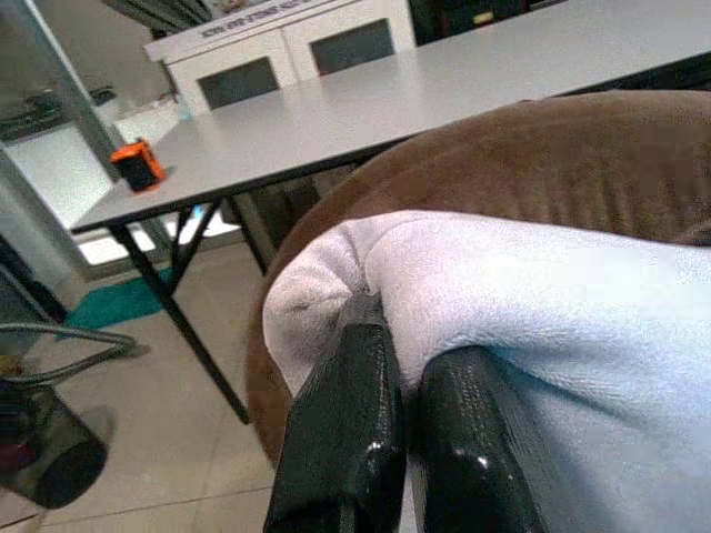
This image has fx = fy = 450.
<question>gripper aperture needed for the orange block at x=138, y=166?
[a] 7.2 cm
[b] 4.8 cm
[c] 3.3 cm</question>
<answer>[a] 7.2 cm</answer>
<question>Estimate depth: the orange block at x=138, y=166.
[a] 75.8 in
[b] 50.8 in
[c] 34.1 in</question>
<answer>[c] 34.1 in</answer>
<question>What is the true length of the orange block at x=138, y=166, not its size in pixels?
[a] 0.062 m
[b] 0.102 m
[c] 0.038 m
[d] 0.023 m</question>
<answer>[b] 0.102 m</answer>
